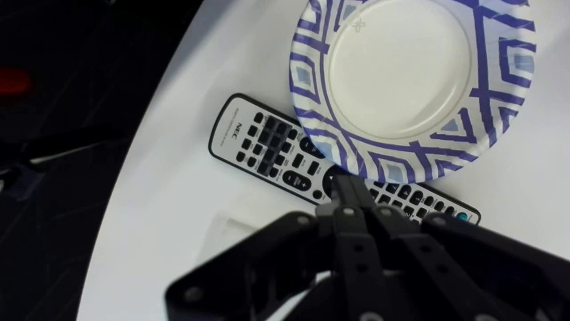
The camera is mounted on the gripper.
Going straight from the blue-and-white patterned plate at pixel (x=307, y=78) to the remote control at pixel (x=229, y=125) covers 63mm.
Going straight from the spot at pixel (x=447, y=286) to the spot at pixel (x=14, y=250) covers 1464mm.
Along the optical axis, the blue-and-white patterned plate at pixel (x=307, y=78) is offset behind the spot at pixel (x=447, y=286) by 126mm.
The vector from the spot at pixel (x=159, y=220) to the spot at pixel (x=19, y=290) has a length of 1303mm.
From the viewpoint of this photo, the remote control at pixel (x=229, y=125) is 227mm away.
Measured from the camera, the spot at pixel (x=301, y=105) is 208mm away.
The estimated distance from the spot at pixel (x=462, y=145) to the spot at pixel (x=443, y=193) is 41mm.
